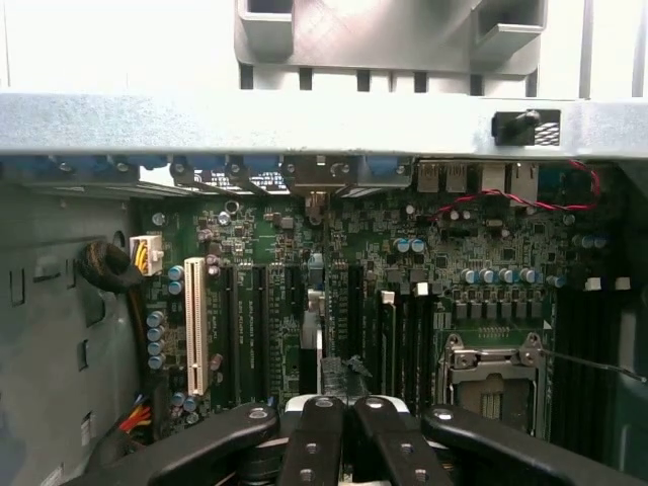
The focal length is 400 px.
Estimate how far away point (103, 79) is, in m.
0.261
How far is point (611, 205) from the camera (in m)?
0.268
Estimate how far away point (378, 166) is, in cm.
14.2
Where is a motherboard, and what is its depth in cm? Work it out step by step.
Location: (423, 284)
Endpoints: (146, 294), (555, 300)
Size in the image = sqrt((555 - 146)**2 + (300 - 294)**2) = 409 px
Actual size ~ 27.3 cm
Distance from the camera = focal length * actual size / size in the image = 400 * 27.3 / 409 = 26.7 cm
